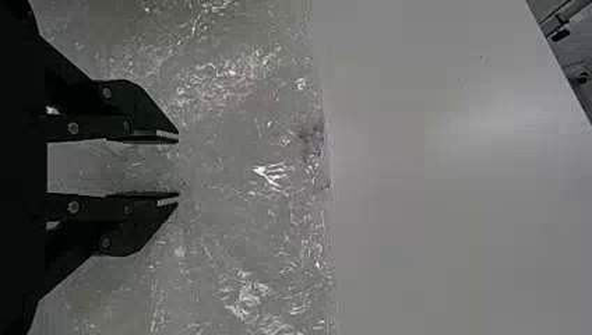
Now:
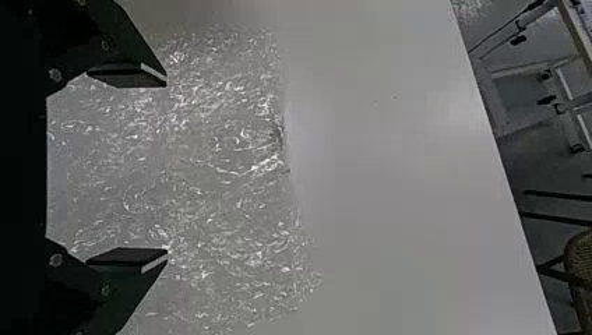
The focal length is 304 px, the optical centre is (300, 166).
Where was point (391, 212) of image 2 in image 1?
[473, 239]
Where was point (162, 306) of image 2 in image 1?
out of view
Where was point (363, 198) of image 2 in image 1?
[433, 221]
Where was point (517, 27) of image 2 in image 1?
[558, 21]
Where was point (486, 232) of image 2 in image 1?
out of view
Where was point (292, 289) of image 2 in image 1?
out of view
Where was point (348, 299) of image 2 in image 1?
out of view
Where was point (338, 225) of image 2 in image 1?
[403, 261]
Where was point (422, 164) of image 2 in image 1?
[503, 170]
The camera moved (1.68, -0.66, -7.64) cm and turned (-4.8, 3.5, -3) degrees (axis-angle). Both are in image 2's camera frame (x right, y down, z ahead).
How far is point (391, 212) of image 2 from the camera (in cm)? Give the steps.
Match in image 1: (473, 239)
Lens distortion: small
Corrected for the turn = (473, 239) rotated by (4.8, -3.5, 3) degrees = (443, 219)
Disparity in x = 443 - 391 = 52 px
Pixels from centre = 443 - 300 = 143 px
Depth = (focal length * move right - pixels from centre * move ahead) / disparity = (304 * 1.68 - 143 * (-7.64)) / 52 = (510.72 - (-1092.52)) / 52 = 1603.24 / 52 = 30.8 cm
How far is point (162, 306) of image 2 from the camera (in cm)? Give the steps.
Match in image 1: out of view, so can't triangulate
Depth by eye: about 20.7 cm
